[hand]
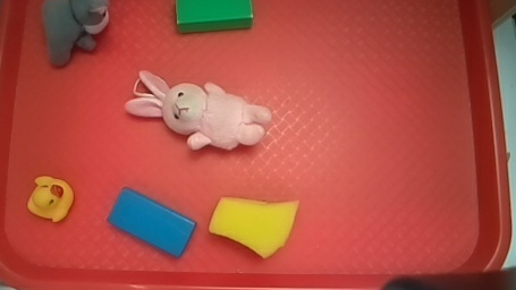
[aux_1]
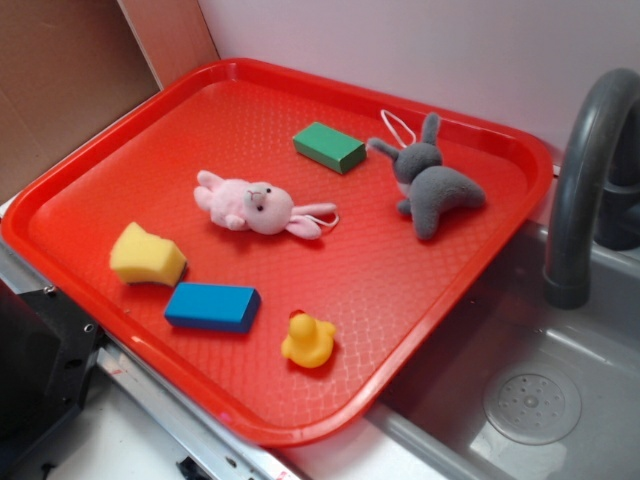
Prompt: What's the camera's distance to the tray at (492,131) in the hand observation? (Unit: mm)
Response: 285 mm

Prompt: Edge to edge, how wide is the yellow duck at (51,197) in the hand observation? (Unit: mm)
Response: 32 mm

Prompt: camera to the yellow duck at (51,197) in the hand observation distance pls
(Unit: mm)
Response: 278 mm

